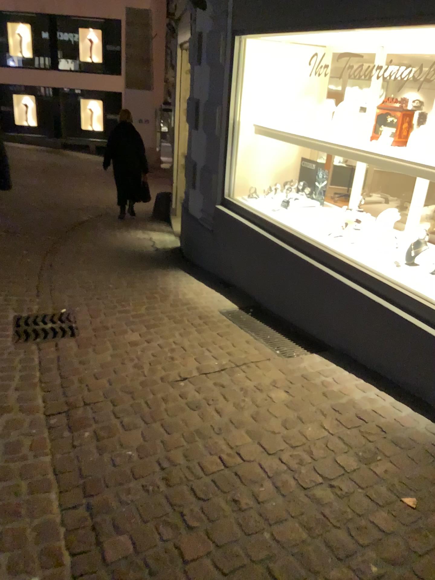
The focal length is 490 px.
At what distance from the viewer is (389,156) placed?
278cm

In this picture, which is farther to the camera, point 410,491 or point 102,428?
point 102,428

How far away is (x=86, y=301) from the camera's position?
3643 millimetres

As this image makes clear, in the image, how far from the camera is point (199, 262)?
466 cm

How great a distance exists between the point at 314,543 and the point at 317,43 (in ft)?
10.4

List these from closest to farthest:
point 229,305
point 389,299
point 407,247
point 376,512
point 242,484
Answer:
point 376,512
point 242,484
point 389,299
point 407,247
point 229,305

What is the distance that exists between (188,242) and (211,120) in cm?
124

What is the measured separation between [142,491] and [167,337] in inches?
53.5

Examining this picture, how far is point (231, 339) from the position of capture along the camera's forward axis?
9.96 feet

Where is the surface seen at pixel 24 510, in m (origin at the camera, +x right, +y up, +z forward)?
(-0.66, -0.78, 1.67)

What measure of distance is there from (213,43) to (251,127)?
75 centimetres

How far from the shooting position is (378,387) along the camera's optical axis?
254cm

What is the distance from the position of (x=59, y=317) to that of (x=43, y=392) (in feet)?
3.19

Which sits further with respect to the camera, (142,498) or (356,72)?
(356,72)

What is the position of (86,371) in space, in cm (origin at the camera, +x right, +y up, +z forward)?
(-70, -47, 262)

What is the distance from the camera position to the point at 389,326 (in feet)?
8.21

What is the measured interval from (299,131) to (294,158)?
0.80 metres

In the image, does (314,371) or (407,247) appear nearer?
(314,371)

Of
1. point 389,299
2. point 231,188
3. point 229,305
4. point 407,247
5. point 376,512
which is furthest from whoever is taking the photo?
point 231,188

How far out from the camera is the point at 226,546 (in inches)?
60.2

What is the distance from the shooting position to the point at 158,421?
7.14 ft

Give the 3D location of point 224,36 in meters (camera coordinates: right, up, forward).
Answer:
(0.06, 1.91, 3.74)

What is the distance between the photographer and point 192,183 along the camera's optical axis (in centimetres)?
475
